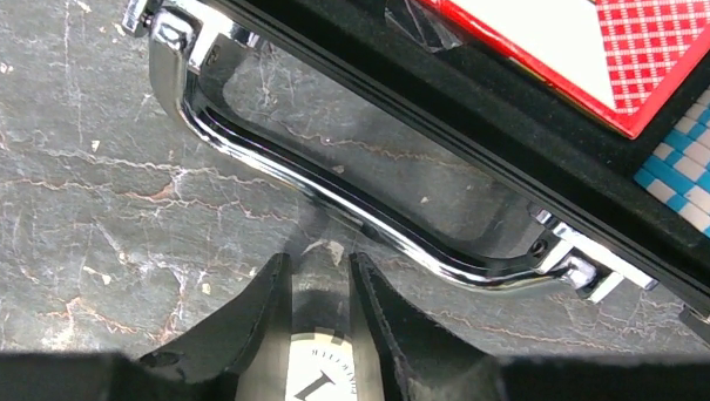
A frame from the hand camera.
How far is the spot at (511, 194) located from the spot at (641, 128)? Measure in m. Reply in plain English. Roughly 0.040 m.
If I'm looking through this camera, how far away is the spot at (72, 291)? Measure in m. Reply in plain English. Close to 0.155 m.
How far off is the spot at (317, 182) from whoever took this picture? Measure in m. Reply in plain English. About 0.136 m.
Estimate how far from the lens the spot at (562, 326) is. Measure in m. Reply in plain English. Maybe 0.162 m.
For this photo, is the spot at (203, 31) or the spot at (214, 278) closer to the camera? Reply in plain English. The spot at (203, 31) is closest.
Is it the case that the spot at (641, 128) is closer to the camera than the spot at (511, 194)? True or false? true
